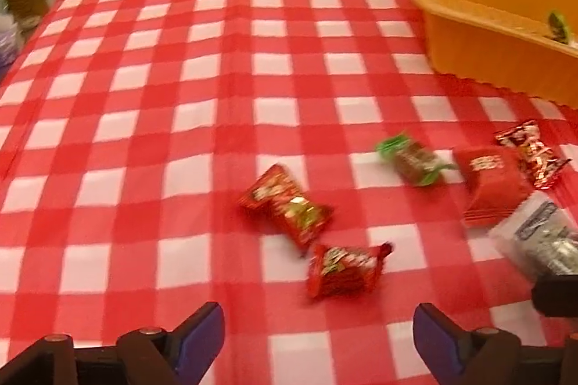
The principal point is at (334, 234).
Using the camera axes x right, y down, z forward, what are the x, y, z coordinates of the red pouch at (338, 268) in millimeters?

(9, 29, 198)

